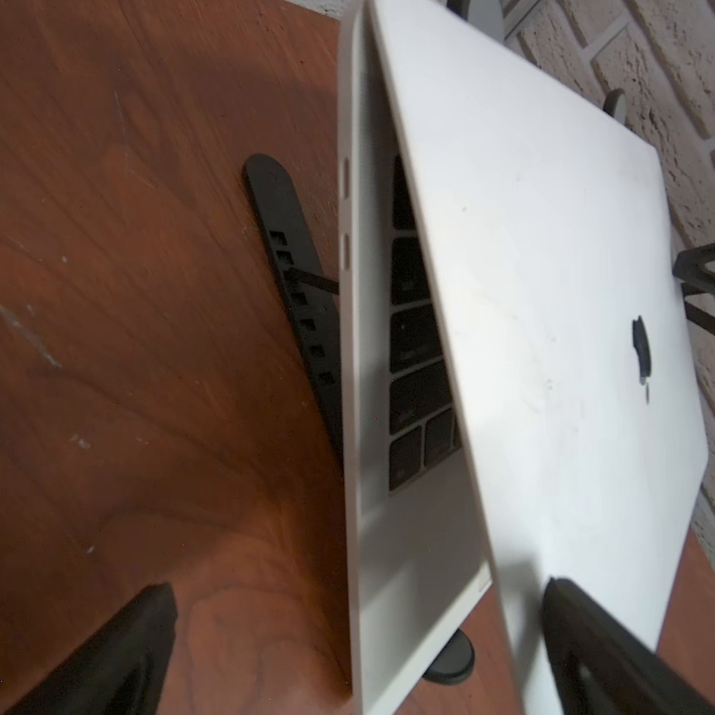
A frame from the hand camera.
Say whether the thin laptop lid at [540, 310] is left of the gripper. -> no
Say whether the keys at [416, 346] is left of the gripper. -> no
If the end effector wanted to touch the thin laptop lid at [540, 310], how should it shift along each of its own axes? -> right by 5.1 centimetres, then up by 5.0 centimetres, then forward by 4.6 centimetres
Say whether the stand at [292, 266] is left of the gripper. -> yes
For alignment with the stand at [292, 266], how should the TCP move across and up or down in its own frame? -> left by 3.6 centimetres, then up by 3.8 centimetres
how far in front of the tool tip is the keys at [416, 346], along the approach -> 4.9 centimetres
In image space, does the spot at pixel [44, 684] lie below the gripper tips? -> yes
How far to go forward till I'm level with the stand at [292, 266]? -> 14.5 centimetres
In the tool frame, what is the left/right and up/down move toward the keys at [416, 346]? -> right by 1.6 centimetres, then up by 3.8 centimetres
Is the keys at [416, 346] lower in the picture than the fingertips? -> no
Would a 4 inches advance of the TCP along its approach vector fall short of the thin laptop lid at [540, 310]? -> no
